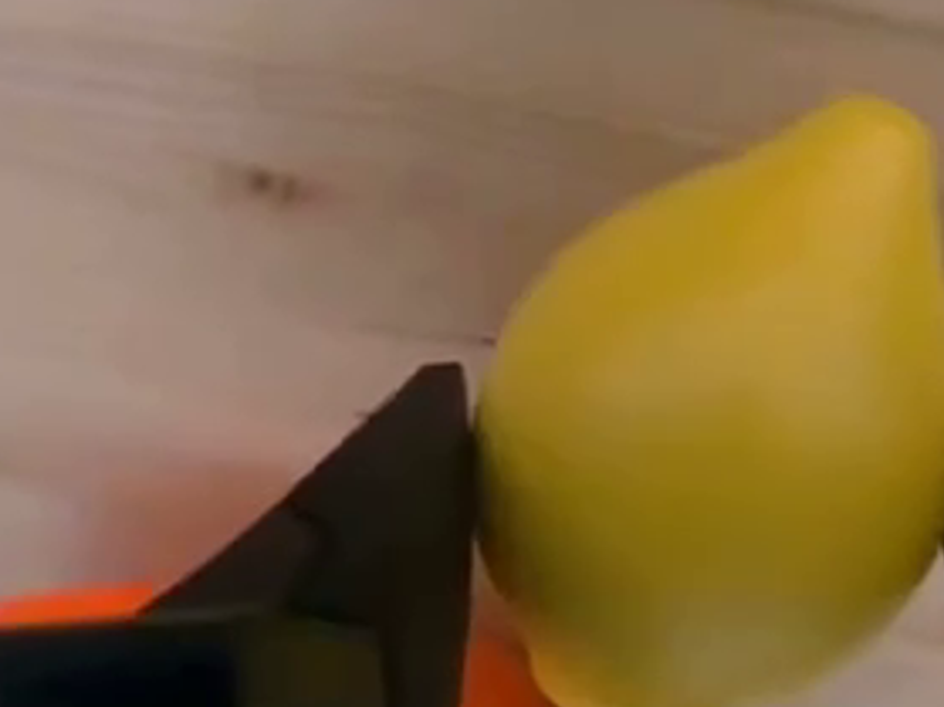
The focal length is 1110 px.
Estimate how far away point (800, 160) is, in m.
0.093
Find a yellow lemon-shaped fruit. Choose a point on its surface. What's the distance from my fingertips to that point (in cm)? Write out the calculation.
Where the fingertips would meet: at (711, 429), depth ≈ 10.9 cm
Yellow lemon-shaped fruit: at (718, 407), depth ≈ 8.8 cm
Forward = object depth − fingertip depth = 8.8 − 10.9 = -2.1 cm
Right of the fingertips ≈ -0.1 cm
Down from the fingertips ≈ -0.5 cm
Straight-line distance = √(forward² + right² + down²) = √((-2.1)² + (-0.1)² + (-0.5)²) = 2.2 cm
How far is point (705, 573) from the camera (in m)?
0.090
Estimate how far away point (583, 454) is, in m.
0.090
